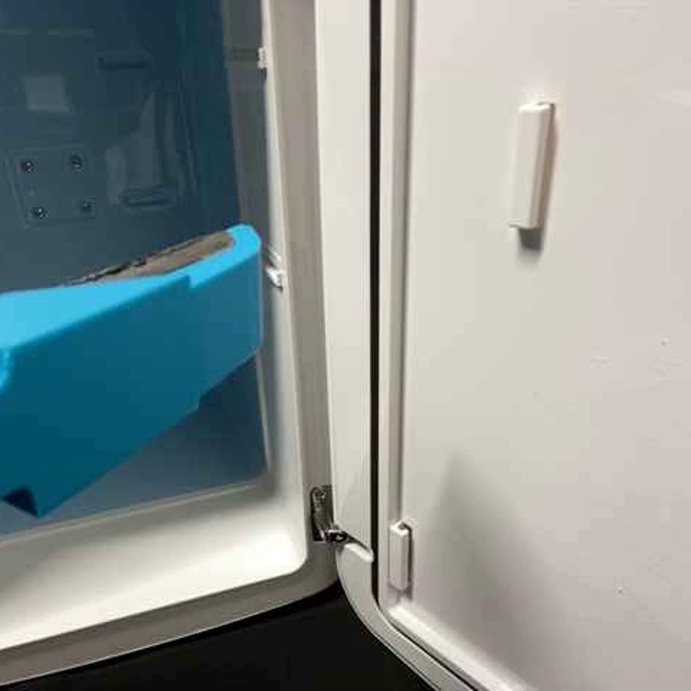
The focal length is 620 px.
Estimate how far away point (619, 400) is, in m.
0.182
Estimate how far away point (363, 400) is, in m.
0.264
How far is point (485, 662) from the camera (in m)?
0.263
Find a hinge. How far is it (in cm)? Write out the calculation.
Location: (327, 531)
Edge pixels: (313, 489), (333, 541)
Span in pixels = sqrt((333 - 313)^2 + (541 - 489)^2) = 56 px
Actual span ≈ 2.9 cm
Depth = focal length * actual span / span in pixels = 620 * 2.9 / 56 = 32.1 cm
